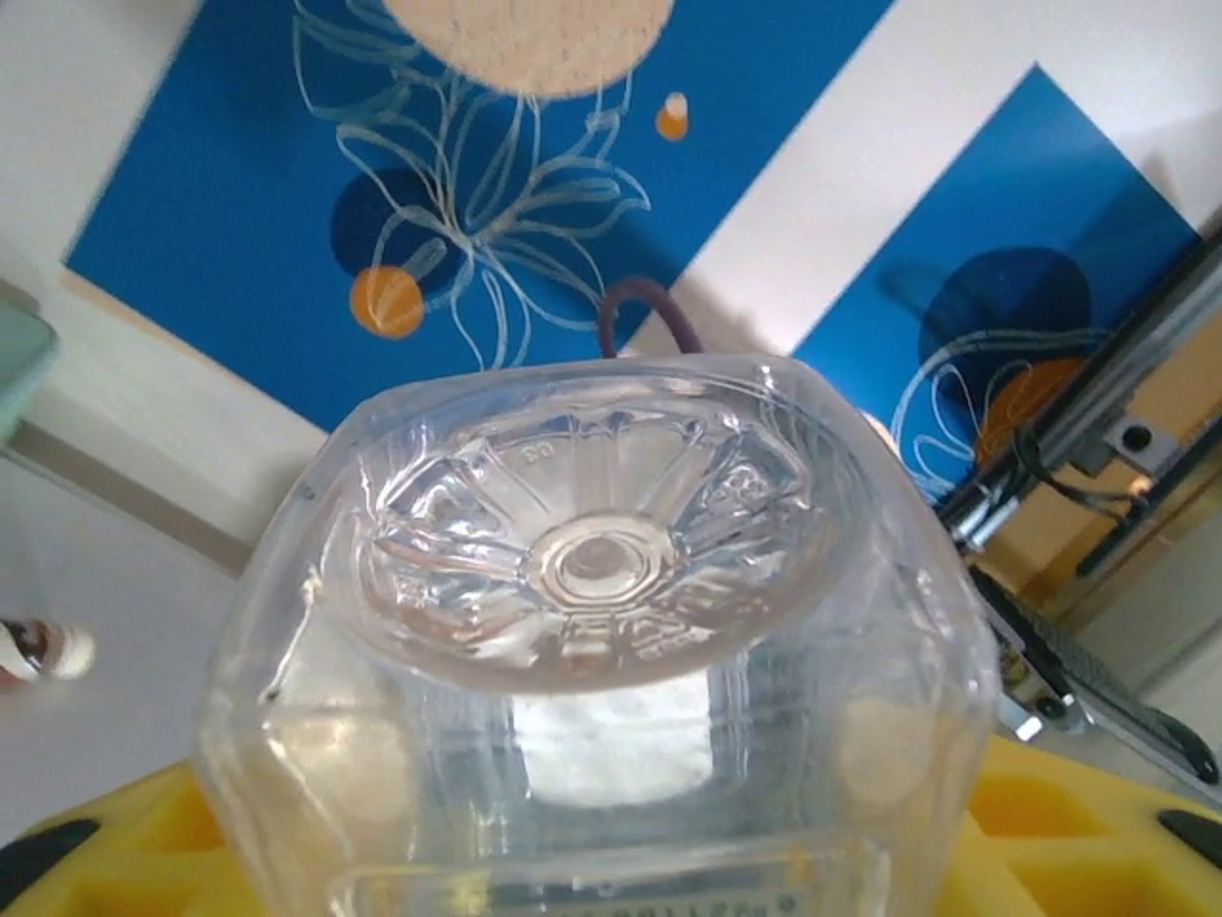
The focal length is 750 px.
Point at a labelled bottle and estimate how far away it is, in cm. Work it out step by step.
Location: (41, 650)
Endpoints: (47, 623), (47, 677)
Size in pixels = 677 - 623 = 54 px
Physical size ~ 3.3 cm
Depth = focal length * physical size / size in pixels = 750 * 3.3 / 54 = 45.8 cm
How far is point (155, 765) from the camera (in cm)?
46.9
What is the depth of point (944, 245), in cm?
66.2
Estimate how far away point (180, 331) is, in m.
0.639
